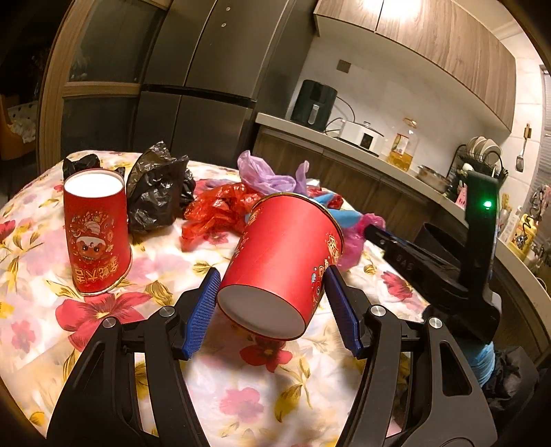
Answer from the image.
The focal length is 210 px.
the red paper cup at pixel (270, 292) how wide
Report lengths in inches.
2.1 inches.
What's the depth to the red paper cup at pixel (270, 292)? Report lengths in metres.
0.089 metres.
